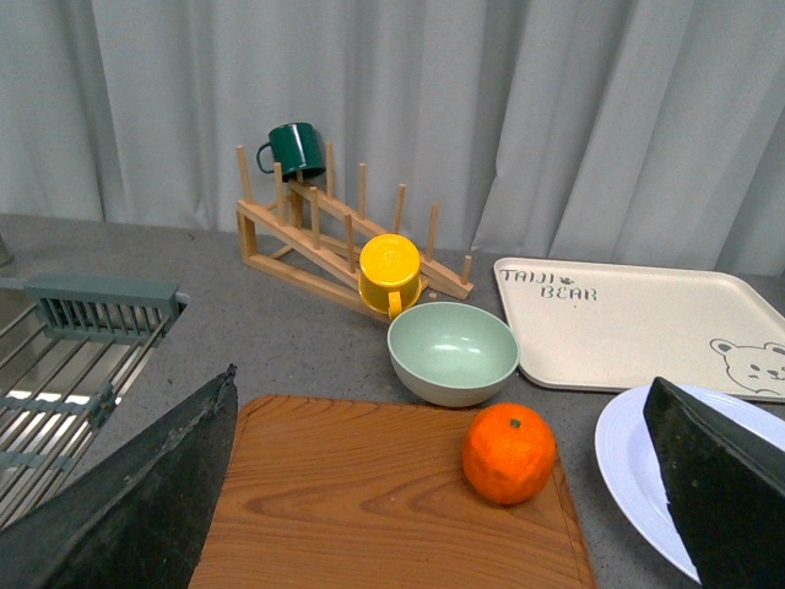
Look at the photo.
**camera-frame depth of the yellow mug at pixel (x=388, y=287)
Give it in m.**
0.532m

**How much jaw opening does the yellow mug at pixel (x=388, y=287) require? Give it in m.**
0.064m

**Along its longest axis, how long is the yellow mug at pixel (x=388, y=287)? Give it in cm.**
9.3cm

